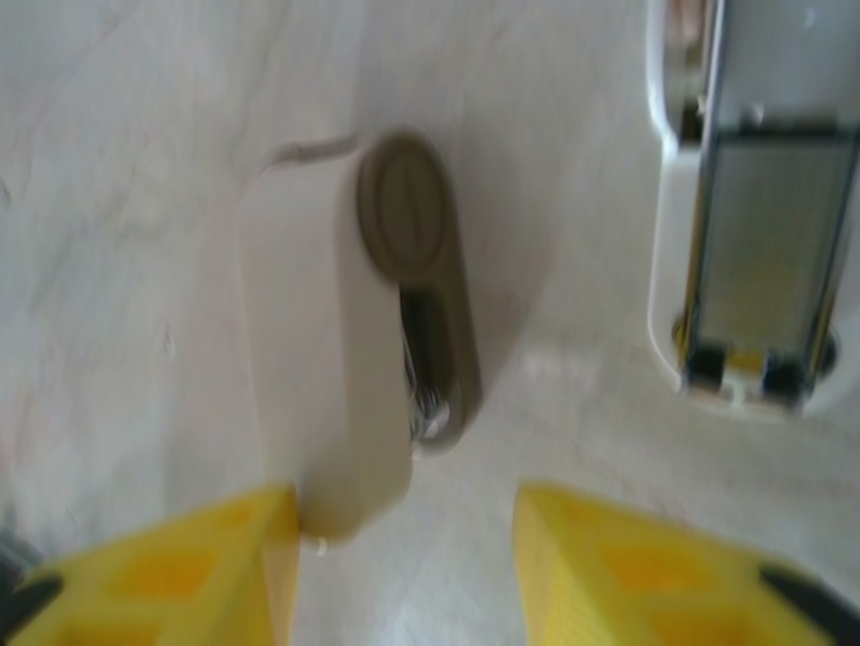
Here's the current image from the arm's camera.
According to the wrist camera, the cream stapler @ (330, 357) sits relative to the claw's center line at 2.6 cm up.
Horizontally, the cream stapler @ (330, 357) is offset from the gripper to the left.
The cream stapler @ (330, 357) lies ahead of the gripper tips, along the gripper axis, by 0.6 cm.
